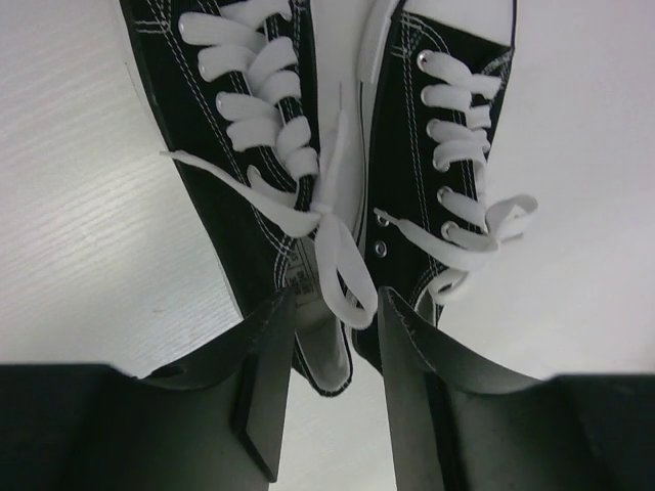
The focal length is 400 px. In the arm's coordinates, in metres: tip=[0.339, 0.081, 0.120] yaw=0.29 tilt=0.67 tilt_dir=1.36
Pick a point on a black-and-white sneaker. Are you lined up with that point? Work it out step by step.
Black-and-white sneaker: at (223, 71)
Going straight down, the gripper lands at: (330, 292)
Offset right in the picture ≈ -0.030 m
Offset up in the picture ≈ 0.083 m
Picture right, in the arm's axes = (cos(yaw), sin(yaw)) = (cos(0.29), sin(0.29)) = (0.958, 0.286)
Picture up, in the arm's axes = (-sin(yaw), cos(yaw)) = (-0.286, 0.958)
Move = offset right · picture right + offset up · picture up = -0.030 · (0.958, 0.286) + 0.083 · (-0.286, 0.958) = (-0.052, 0.071) m
Goal = tip + move = (0.339, 0.081) + (-0.052, 0.071) = (0.287, 0.152) m
Length of the move = √((-0.052)² + 0.071²) = 0.088 m
Lined up (within 0.02 m)? 0.088 ≥ 0.02, so no
